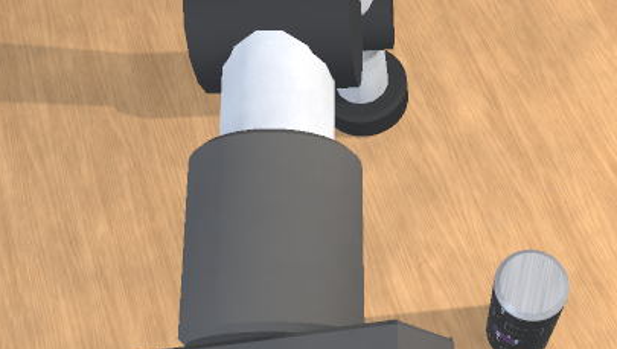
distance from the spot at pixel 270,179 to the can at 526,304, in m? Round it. 0.30 metres.
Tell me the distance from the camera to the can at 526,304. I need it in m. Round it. 0.55 metres.
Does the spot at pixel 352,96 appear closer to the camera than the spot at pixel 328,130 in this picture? No.
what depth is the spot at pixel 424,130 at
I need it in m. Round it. 0.78 metres.
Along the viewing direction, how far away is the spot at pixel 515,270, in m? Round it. 0.56 metres.
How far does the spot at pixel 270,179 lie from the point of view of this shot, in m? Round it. 0.31 metres.
